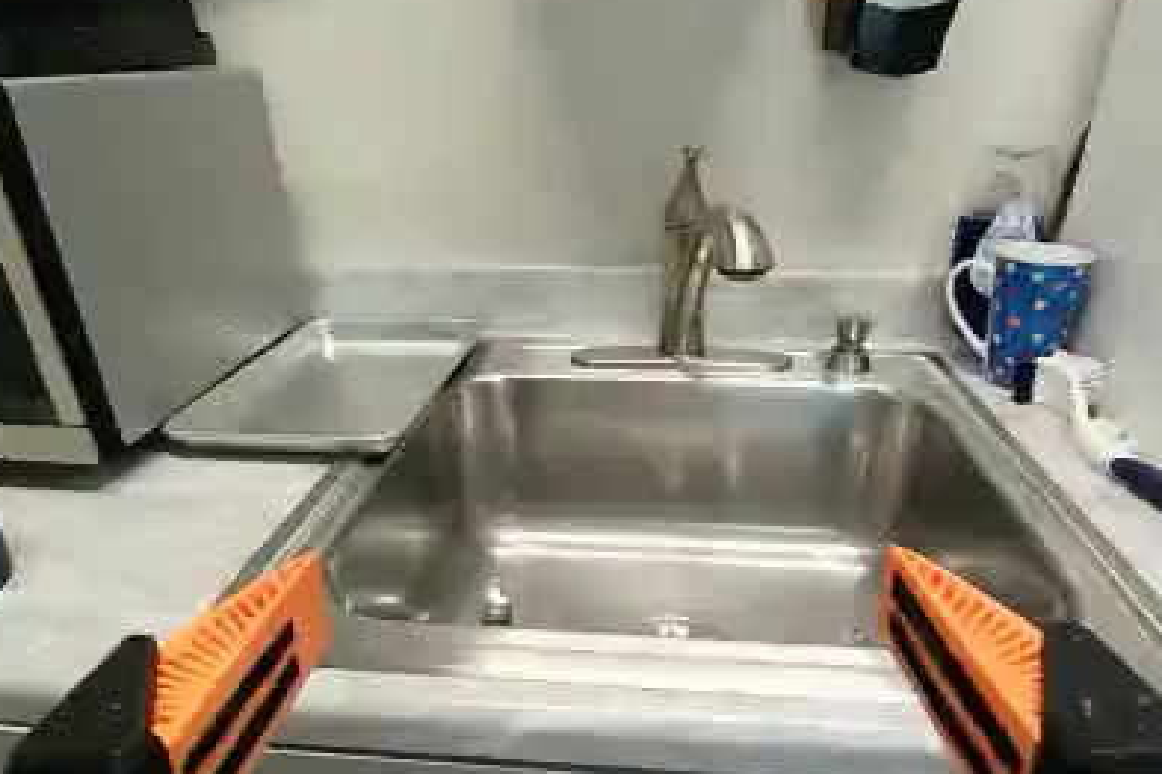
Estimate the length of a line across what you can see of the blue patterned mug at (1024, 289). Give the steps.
Physical size ≈ 11.7 cm
Opposite edges: (996, 246), (1061, 345)
Size in the image = sqrt((1061 - 996)^2 + (345 - 246)^2) = 118 px
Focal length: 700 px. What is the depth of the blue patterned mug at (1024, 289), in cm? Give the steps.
Depth = focal length * physical size / size in the image = 700 * 11.7 / 118 = 69.4 cm
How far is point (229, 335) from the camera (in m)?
0.71
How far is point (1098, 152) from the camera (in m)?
0.69
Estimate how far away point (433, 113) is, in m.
0.79
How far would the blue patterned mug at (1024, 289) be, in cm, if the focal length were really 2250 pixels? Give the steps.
Depth = focal length * physical size / size in the image = 2250 * 11.7 / 118 = 223.1 cm
